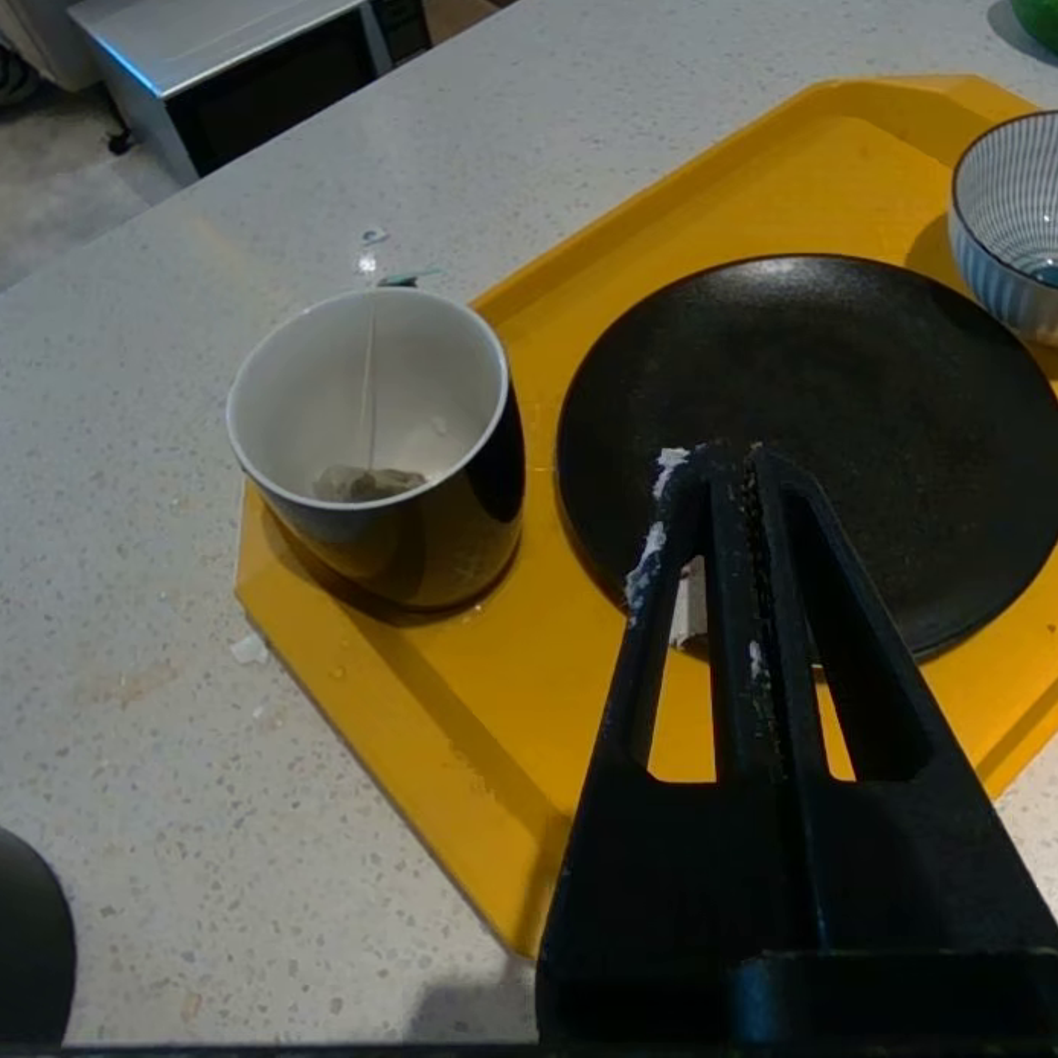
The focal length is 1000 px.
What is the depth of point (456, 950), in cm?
32.0
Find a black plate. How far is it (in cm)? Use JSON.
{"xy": [811, 354], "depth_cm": 43.2}
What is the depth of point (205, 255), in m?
0.497
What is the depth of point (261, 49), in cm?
160.1
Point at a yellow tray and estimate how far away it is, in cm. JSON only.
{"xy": [459, 697], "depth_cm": 36.0}
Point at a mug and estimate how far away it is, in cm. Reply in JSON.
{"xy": [419, 545], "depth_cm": 31.9}
